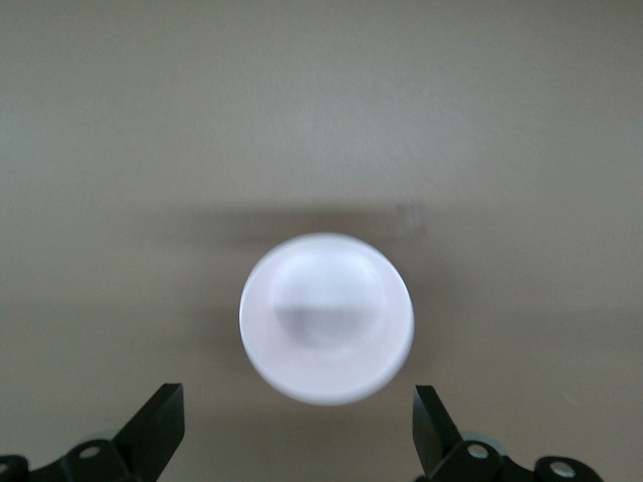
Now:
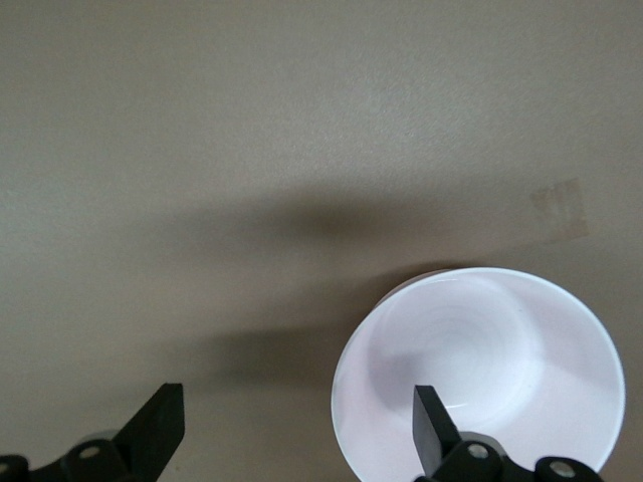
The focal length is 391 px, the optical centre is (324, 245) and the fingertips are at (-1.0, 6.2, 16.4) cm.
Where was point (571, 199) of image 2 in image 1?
[419, 212]
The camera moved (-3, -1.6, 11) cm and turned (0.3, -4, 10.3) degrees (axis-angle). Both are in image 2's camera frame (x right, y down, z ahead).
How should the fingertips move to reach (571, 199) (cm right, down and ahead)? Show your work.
In image 1: (419, 212)
Lens distortion: small
With the camera's turn undone = (419, 212) rotated by (-0.3, 4, -10.3) degrees = (441, 194)
Disparity in x = 441 − 571 = -130 px
Pixels from centre = 441 − 324 = 117 px
Depth = (focal length × move right − pixels from centre × move ahead) ÷ disparity = (391 × (-3) − 117 × 11) ÷ (-130) = (-1173 − 1287) ÷ (-130) = -2460 ÷ (-130) = 18.9 cm
Right of the camera ≈ 12.1 cm
Down from the camera ≈ -2.3 cm
Offset = (right, down, depth) − fingertips = (12.1, -2.3, 18.9) − (-1.0, 6.2, 16.4) = (13.1, -8.5, 2.5) cm
Would closing now pinch that exact spot? no
